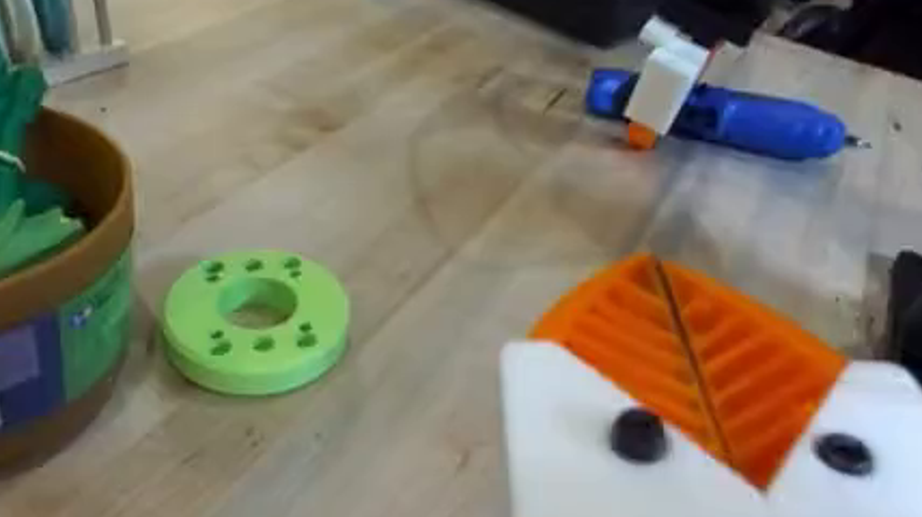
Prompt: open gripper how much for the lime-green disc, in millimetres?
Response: 83 millimeters

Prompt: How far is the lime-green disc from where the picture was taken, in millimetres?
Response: 399 millimeters

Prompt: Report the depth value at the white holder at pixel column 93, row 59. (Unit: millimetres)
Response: 573 millimeters

